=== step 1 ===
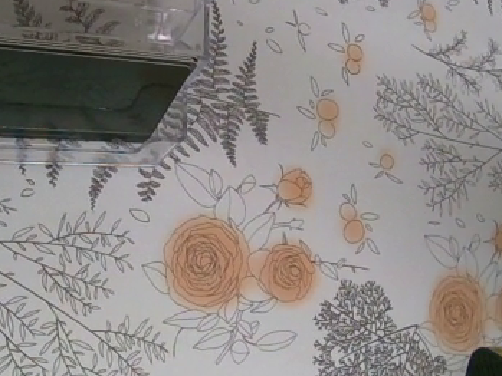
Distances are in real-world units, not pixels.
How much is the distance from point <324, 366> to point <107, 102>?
~15.7 cm

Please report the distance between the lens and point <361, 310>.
The depth is 28.0 cm.

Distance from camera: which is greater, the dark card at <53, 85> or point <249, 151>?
I'd go with point <249, 151>.

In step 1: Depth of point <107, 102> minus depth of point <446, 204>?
Something like -11.7 cm.

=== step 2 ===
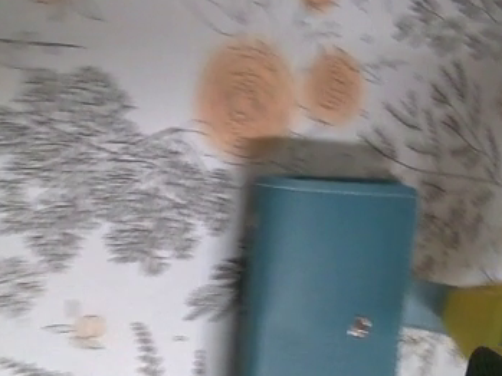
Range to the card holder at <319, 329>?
I'd estimate 20.0 cm.

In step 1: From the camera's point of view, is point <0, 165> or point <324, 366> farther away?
Point <324, 366> lies farther out.

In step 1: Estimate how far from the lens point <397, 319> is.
Its depth is about 29.0 cm.

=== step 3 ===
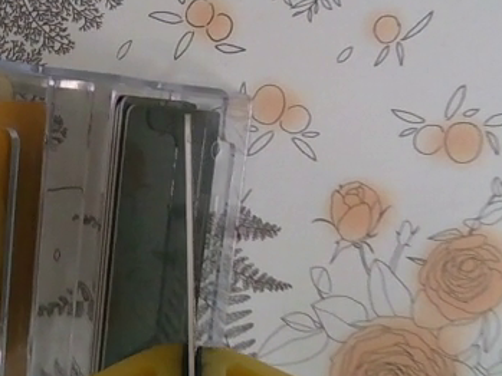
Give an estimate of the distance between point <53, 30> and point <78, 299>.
Somewhere around 9.4 cm.

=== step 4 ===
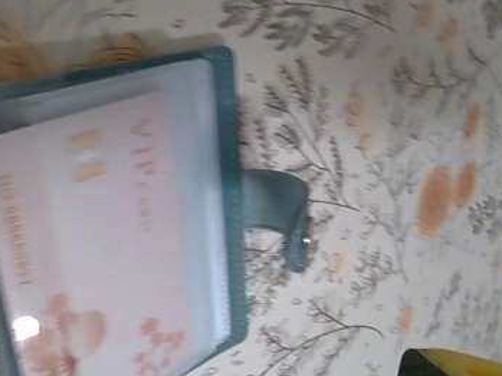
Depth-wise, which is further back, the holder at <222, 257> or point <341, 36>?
Probably point <341, 36>.

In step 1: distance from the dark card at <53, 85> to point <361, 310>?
Estimated: 18.1 cm.

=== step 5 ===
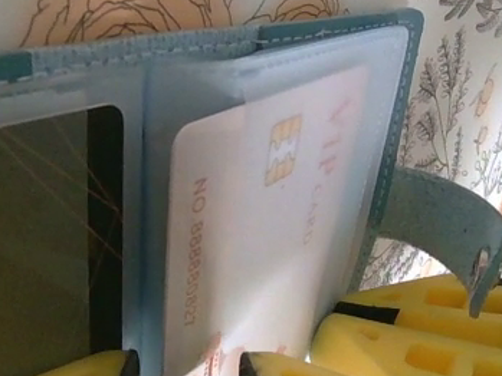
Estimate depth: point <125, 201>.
About 8.0 cm.

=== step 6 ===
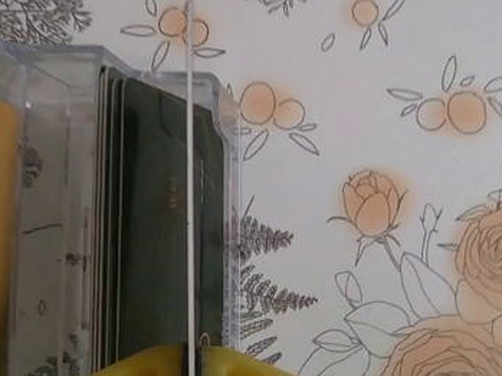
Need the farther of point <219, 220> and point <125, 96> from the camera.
Point <219, 220> is further.

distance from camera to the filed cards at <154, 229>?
The depth is 12.0 cm.

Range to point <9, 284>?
It's roughly 11.8 cm from the lens.

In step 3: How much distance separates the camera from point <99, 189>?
Roughly 18.9 cm.

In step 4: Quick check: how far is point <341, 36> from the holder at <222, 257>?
It comes to 10.2 cm.

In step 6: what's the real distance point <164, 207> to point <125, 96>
2.6 cm

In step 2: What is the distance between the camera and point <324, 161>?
It's 22.1 cm away.

